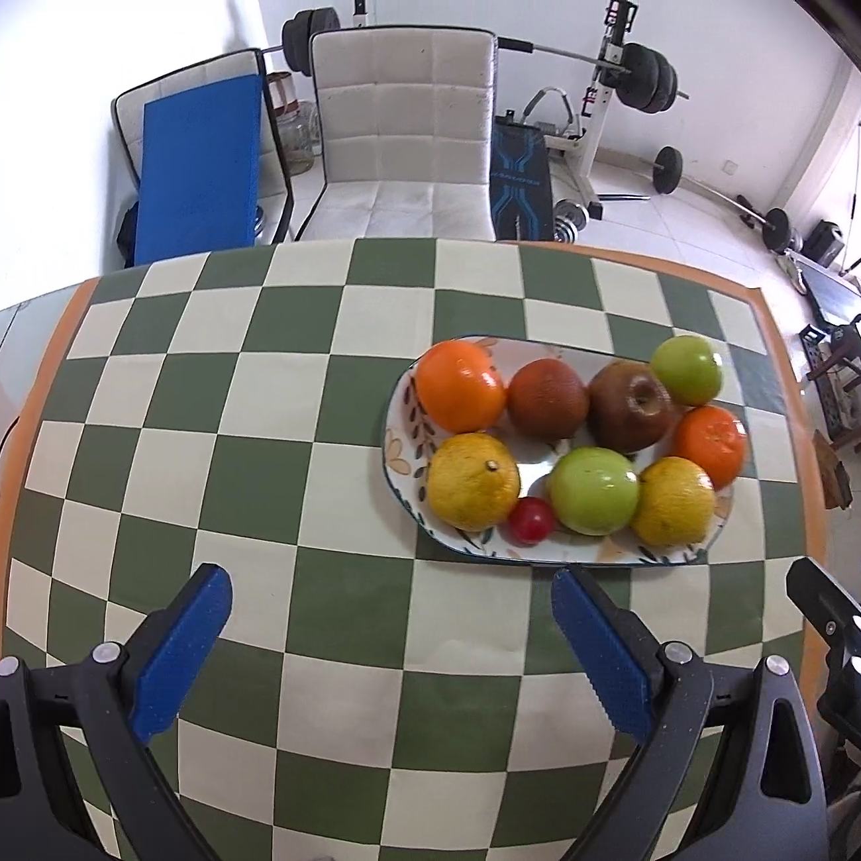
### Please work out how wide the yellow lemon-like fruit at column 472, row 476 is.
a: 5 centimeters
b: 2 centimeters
a

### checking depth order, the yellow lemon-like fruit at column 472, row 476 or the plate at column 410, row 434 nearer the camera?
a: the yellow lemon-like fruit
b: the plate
a

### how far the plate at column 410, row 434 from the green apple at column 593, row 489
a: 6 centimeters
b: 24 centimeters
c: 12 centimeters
c

